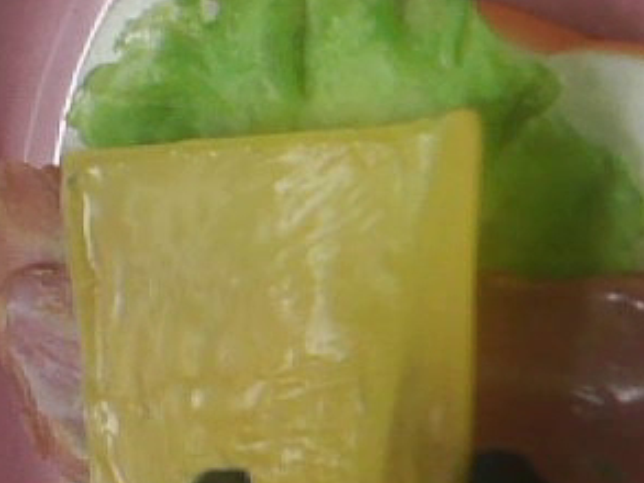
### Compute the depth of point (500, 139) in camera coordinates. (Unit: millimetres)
136 mm

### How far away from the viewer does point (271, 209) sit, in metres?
0.132 m

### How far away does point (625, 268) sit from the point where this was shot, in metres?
0.130 m

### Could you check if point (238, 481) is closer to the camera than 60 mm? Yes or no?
No

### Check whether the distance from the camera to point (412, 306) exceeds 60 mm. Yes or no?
Yes

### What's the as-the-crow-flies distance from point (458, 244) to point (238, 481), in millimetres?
34 mm

